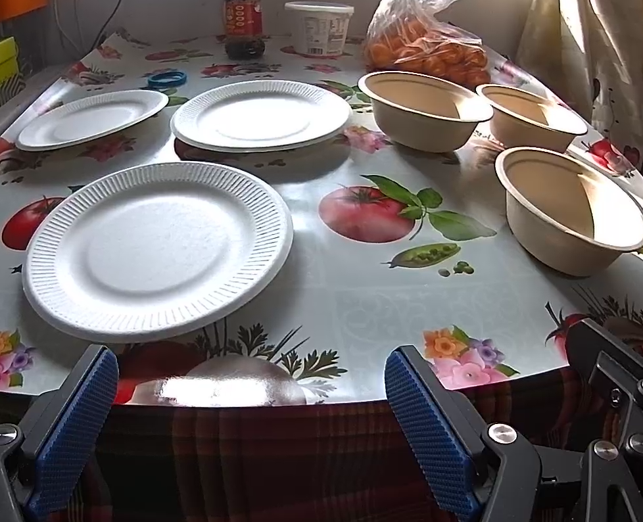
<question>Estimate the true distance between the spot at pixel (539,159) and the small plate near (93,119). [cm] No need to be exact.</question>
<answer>About 46cm, straight-line.</answer>
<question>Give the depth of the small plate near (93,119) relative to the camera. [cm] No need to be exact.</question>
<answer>Somewhere near 39cm.</answer>
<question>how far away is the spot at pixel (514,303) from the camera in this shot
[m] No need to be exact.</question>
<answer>About 0.23m from the camera.</answer>
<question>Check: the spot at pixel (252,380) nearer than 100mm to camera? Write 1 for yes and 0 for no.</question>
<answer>0</answer>
